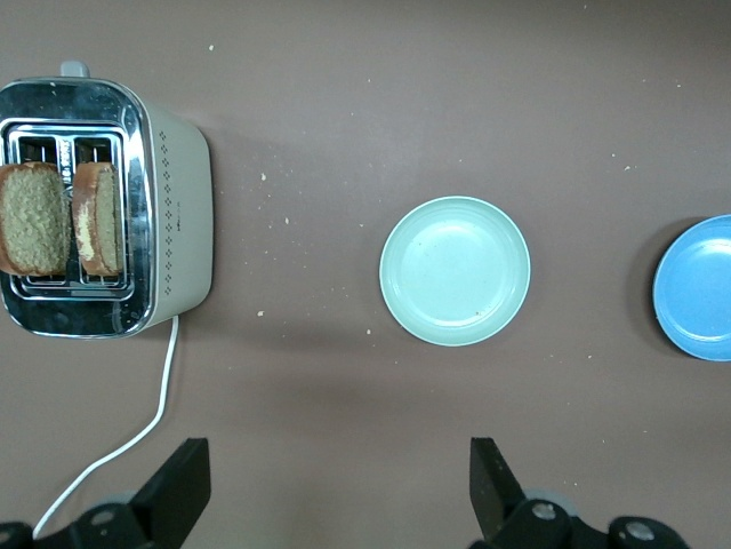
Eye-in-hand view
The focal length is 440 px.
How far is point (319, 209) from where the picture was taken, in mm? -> 595 mm.
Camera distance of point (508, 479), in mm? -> 120 mm.
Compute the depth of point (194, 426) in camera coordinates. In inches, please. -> 24.9 in.
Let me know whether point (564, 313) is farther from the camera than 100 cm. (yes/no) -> No.
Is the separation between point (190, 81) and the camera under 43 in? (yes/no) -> Yes.
